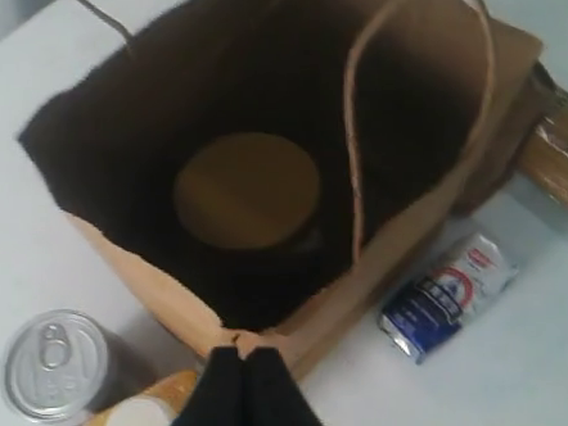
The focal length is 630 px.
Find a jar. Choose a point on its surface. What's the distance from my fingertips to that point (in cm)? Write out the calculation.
Where the fingertips would meet: at (244, 394), depth ~ 12.0 cm
Jar: at (247, 190), depth ~ 39.4 cm
Ahead = object depth - fingertip depth = 39.4 - 12.0 = 27.4 cm
Right of the fingertips ~ 0.5 cm
Down from the fingertips ~ -5.4 cm
Total distance = sqrt(ahead**2 + right**2 + down**2) = sqrt(27.4**2 + 0.5**2 + (-5.4)**2) = 27.9 cm
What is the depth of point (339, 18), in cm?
40.5
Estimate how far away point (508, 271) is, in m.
0.498
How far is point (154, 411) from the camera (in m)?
0.356
